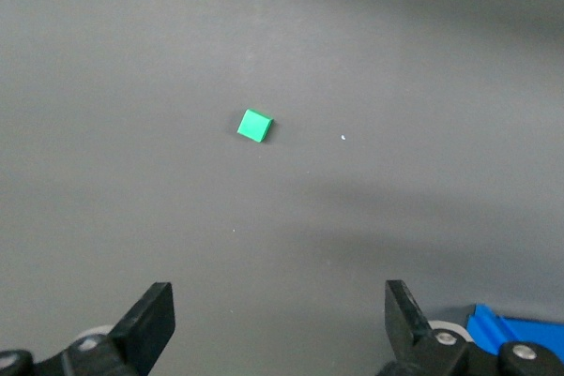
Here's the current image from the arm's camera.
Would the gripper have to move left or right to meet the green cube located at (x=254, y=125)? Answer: left
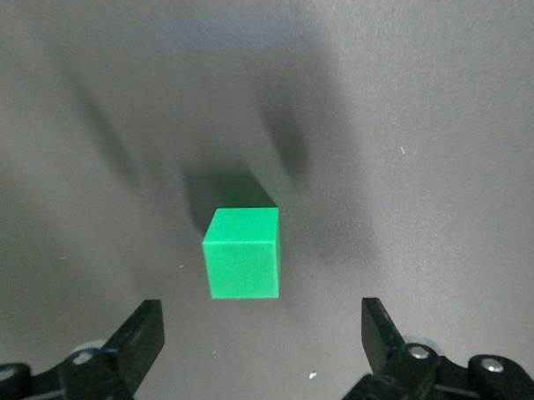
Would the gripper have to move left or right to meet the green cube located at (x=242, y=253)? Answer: left
